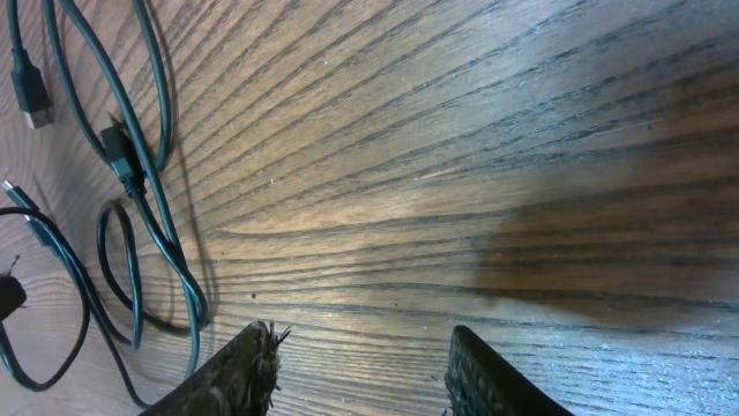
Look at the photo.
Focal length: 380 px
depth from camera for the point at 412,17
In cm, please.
9.6 centimeters
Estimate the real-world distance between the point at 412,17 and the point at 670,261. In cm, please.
8.2 centimeters
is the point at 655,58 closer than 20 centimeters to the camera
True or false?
true
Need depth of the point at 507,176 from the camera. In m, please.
0.094 meters
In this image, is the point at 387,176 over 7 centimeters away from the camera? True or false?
true
